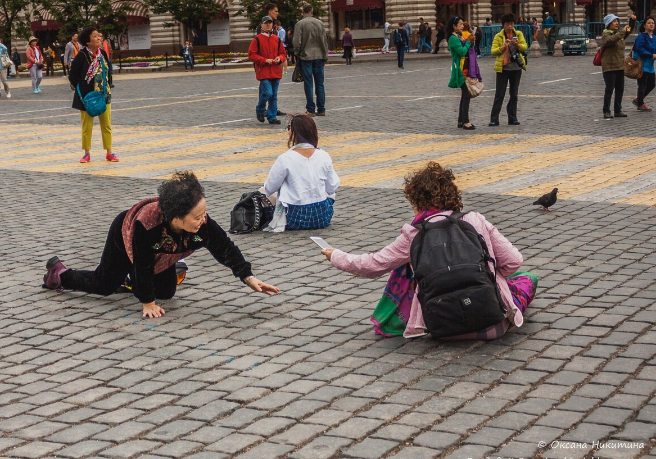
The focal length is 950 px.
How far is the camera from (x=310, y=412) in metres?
4.19

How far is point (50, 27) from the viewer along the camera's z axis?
56.6 m

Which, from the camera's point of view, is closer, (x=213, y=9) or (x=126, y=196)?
(x=126, y=196)

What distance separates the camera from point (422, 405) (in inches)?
165

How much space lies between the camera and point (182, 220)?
5303 mm

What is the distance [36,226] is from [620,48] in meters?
9.66

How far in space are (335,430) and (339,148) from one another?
8.91 meters

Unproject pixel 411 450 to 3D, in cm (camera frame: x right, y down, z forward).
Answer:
(33, 87, 374)

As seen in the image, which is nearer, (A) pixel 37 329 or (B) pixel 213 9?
(A) pixel 37 329

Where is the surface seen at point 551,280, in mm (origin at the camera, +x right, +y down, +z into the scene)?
(1436, 328, 6127)

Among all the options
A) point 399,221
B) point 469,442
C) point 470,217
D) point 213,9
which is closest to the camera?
point 469,442

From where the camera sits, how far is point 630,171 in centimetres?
1002

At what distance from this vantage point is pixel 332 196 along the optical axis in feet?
27.3

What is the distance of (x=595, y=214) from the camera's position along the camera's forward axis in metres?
8.07

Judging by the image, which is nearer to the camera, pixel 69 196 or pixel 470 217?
pixel 470 217

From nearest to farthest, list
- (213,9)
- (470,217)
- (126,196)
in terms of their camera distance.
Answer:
(470,217) < (126,196) < (213,9)

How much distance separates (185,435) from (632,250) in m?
4.00

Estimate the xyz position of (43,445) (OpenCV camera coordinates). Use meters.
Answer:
(-1.18, 0.89, 3.95)

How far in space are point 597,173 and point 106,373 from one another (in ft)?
21.8

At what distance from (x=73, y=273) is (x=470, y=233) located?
275 cm

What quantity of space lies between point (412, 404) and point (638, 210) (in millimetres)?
4597

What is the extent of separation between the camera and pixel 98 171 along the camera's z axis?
38.1ft

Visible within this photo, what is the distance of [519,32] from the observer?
14606 mm
